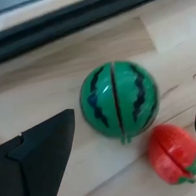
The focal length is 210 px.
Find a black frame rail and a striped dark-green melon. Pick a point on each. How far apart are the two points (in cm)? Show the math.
Black frame rail: pixel (70, 22), depth ≈ 18.2 cm
Striped dark-green melon: pixel (120, 99), depth ≈ 14.0 cm
Offset across the image ≈ 7.7 cm
Depth offset = 18.2 - 14.0 = 4.2 cm
Distance = sqrt(offset across the image^2 + depth offset^2) = sqrt(7.7^2 + 4.2^2) = 8.8 cm
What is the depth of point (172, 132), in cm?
17.6
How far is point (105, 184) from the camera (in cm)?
18.6
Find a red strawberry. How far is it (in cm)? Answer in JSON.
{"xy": [173, 153], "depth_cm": 16.5}
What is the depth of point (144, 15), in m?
0.217
